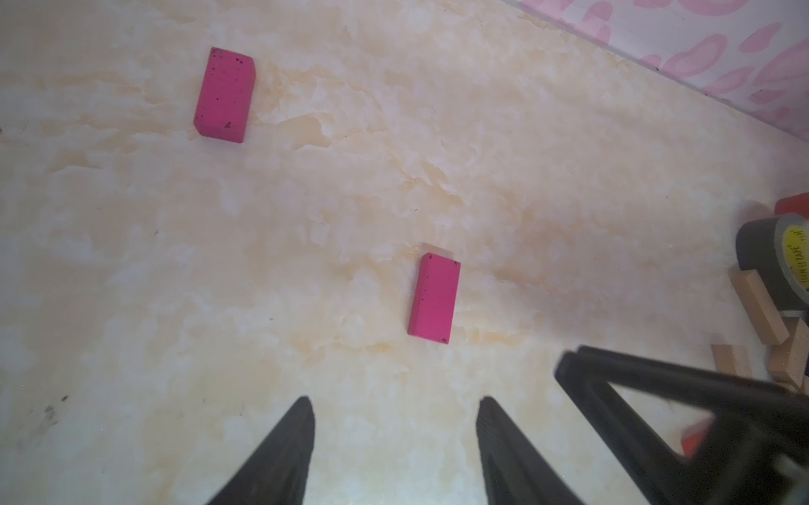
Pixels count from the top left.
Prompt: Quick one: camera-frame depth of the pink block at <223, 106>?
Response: It's about 20.0 cm away.

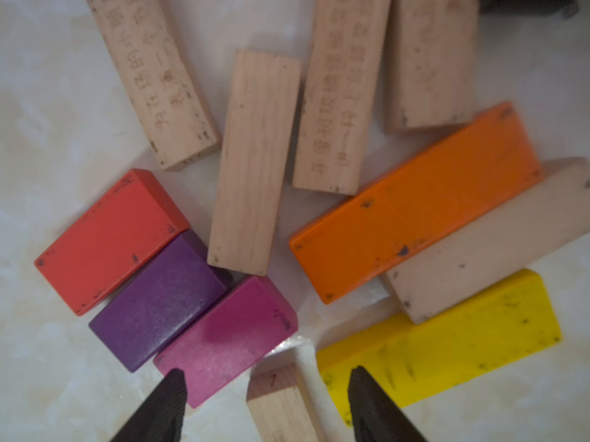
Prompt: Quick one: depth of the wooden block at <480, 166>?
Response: It's about 9.3 cm away.

